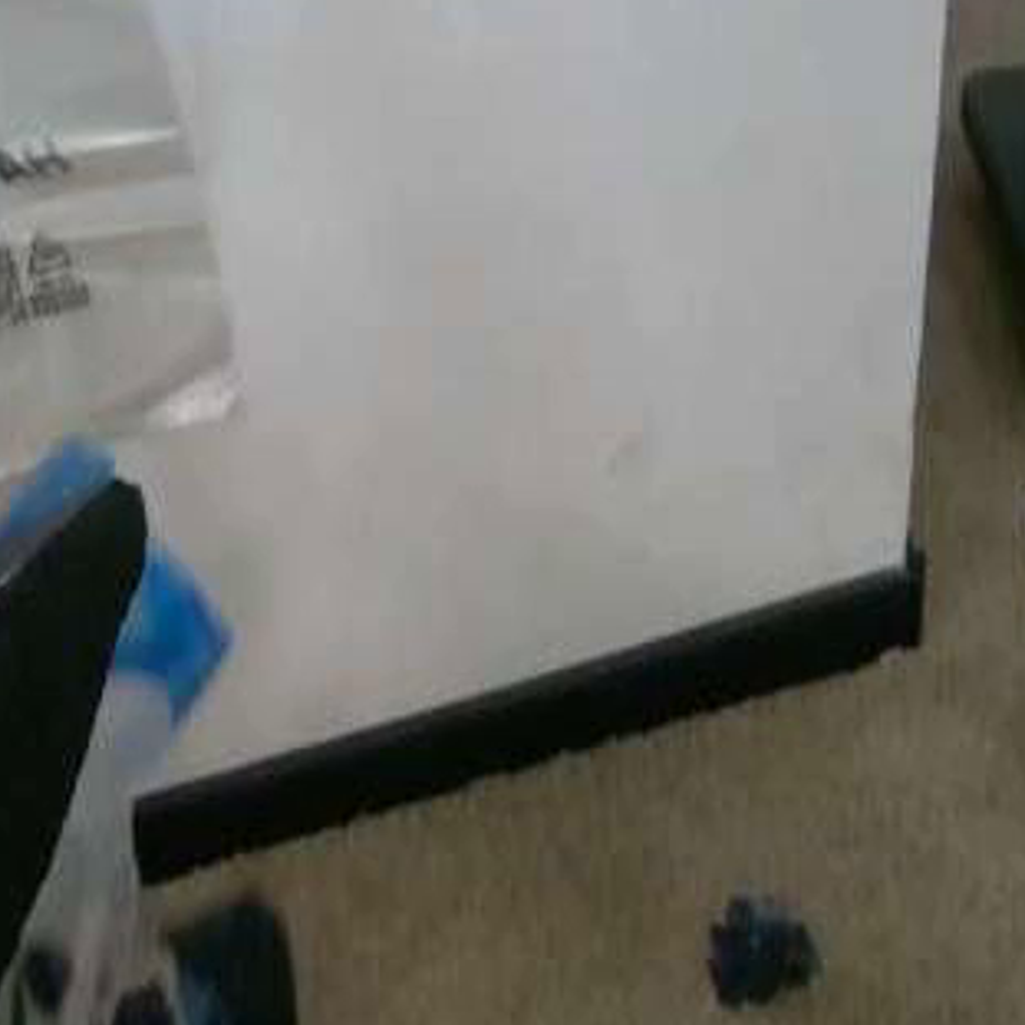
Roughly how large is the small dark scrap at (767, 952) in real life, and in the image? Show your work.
True size ≈ 5.5 cm
Edge pixels: (710, 952), (815, 952)
Size in pixels = 815 − 710 = 105 px
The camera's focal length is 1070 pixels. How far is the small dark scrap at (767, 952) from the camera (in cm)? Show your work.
Depth = focal length × true size / size in pixels = 1070 × 5.5 / 105 = 56.0 cm
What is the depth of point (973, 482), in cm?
79.4
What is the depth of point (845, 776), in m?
0.641
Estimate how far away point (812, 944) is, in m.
0.571
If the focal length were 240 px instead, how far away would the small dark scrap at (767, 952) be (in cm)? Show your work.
Depth = focal length × true size / size in pixels = 240 × 5.5 / 105 = 12.6 cm
